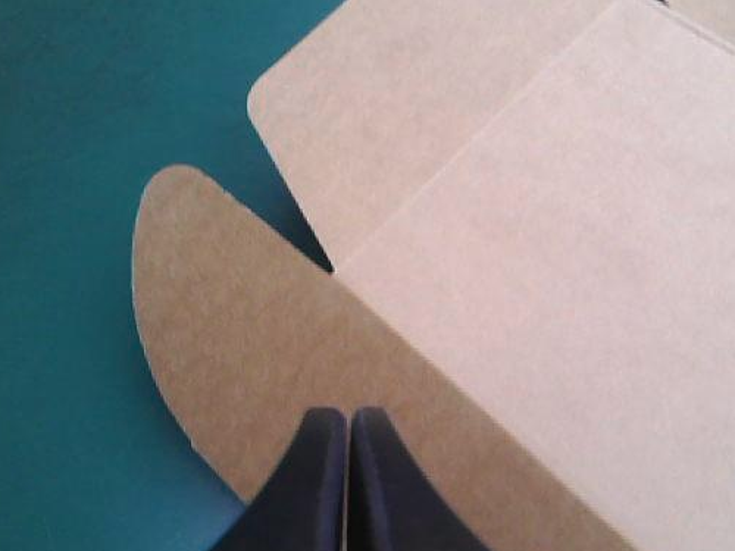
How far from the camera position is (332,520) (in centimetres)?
8.7

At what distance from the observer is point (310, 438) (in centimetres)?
10.4

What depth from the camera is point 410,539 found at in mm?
80

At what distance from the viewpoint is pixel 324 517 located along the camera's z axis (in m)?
0.085

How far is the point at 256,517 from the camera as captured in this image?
84 millimetres

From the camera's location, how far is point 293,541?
0.079 m
